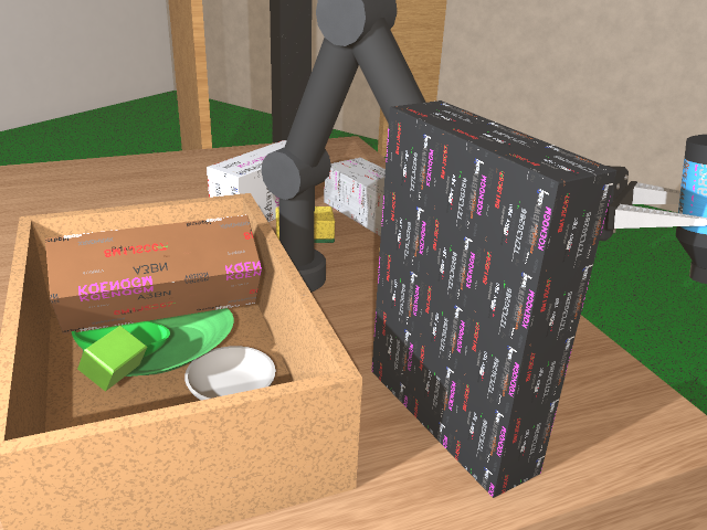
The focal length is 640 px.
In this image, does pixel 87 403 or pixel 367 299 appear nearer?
pixel 87 403

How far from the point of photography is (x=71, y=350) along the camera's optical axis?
69.8 centimetres

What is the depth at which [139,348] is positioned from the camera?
1.954 feet

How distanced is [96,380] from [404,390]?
0.946ft

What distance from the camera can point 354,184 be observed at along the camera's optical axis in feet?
3.28

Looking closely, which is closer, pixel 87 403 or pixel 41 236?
pixel 87 403

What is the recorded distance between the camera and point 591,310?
205.4cm

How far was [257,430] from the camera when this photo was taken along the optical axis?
48.0 centimetres

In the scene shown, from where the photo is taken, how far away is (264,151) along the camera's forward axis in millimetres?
1019

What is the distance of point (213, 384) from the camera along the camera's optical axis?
65.2 centimetres

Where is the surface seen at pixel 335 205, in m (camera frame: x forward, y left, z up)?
(1.059, 0.030, 0.097)

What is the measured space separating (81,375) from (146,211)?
0.662 feet

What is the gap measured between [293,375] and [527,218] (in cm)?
32.1

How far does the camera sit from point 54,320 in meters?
0.75

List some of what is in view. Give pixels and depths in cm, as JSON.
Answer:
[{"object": "bowl", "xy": [229, 372], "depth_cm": 67.0}, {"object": "box", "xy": [151, 272], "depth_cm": 62.8}, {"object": "block", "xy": [112, 358], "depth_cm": 57.4}]

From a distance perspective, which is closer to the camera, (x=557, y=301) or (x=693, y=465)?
(x=557, y=301)

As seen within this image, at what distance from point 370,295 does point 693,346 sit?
1470 mm

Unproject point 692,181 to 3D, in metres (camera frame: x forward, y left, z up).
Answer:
(0.529, -0.278, 0.069)
